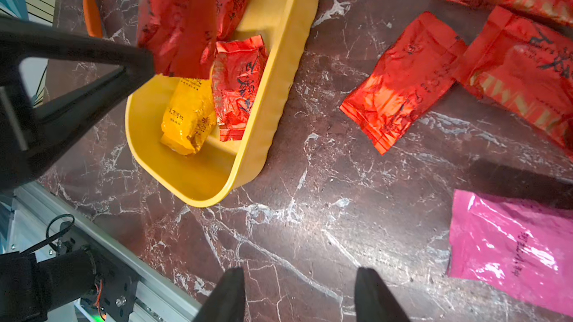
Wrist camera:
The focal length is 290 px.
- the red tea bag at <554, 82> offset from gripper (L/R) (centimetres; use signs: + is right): 15.7
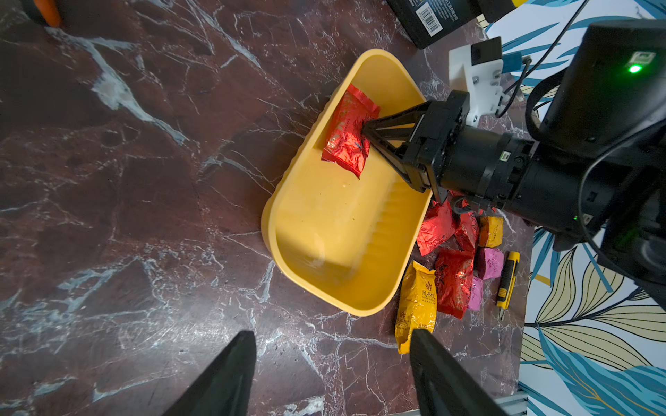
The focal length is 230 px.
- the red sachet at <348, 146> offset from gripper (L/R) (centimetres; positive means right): 1.8
